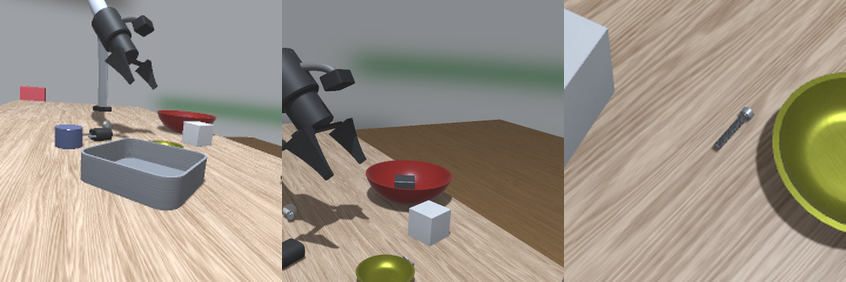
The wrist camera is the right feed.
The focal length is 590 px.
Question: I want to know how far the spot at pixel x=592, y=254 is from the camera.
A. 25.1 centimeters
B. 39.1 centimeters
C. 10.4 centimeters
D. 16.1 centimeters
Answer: A

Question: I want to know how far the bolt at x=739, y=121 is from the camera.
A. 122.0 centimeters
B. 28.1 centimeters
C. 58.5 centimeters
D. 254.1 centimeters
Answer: B

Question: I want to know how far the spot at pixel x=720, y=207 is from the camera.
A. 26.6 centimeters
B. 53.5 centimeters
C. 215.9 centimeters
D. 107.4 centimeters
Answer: A

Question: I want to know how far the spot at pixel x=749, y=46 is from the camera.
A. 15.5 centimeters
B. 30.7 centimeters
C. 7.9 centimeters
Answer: B

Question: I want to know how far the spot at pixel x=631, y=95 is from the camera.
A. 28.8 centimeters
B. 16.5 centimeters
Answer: A

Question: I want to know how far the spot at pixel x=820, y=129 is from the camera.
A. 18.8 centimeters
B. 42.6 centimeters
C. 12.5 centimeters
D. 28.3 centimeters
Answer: D

